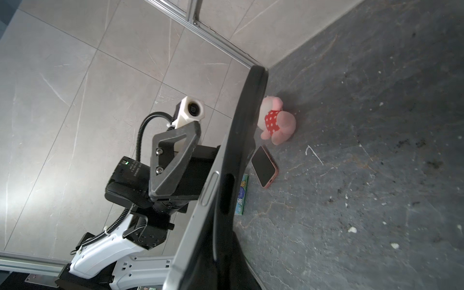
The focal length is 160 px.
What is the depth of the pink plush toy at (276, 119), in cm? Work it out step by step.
Actual size ~ 12.5 cm
Edges: (273, 143), (280, 99)
Size in the image = sqrt((280 - 273)**2 + (143 - 99)**2) = 45 px
Depth = focal length * actual size / size in the image = 160 * 12.5 / 45 = 44.4 cm
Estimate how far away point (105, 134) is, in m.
0.622
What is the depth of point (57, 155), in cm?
57.3
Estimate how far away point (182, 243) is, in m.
0.080
